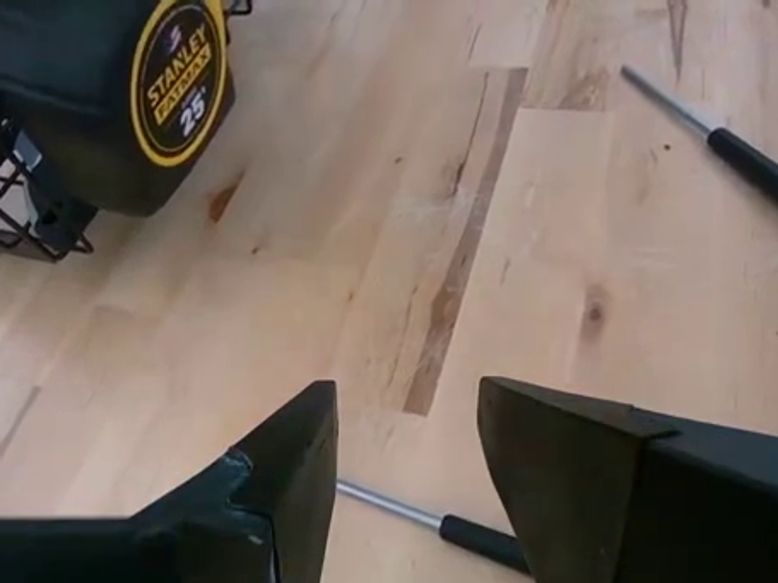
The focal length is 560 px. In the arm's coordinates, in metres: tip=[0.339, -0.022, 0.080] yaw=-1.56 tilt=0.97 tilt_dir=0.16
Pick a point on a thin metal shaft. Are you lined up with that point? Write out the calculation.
Thin metal shaft: at (423, 518)
Going straight down, the gripper lands at: (448, 519)
Gap right in the image ≈ -0.009 m
Gap up in the image ≈ 0.001 m
Image right, in the arm's axes = (cos(yaw), sin(yaw)) = (cos(-1.56), sin(-1.56)) = (0.011, -1.000)
Image up, in the arm's axes = (-sin(yaw), cos(yaw)) = (1.000, 0.011)
Move = gap right × image right + gap up × image up = -0.009 × (0.011, -1.000) + 0.001 × (1.000, 0.011) = (0.001, 0.009) m
Goal = tip + move = (0.339, -0.022) + (0.001, 0.009) = (0.340, -0.013) m
Distance to move = √(0.001² + 0.009²) = 0.009 m
Lined up (within 0.02 m)? 0.009 < 0.02, so yes
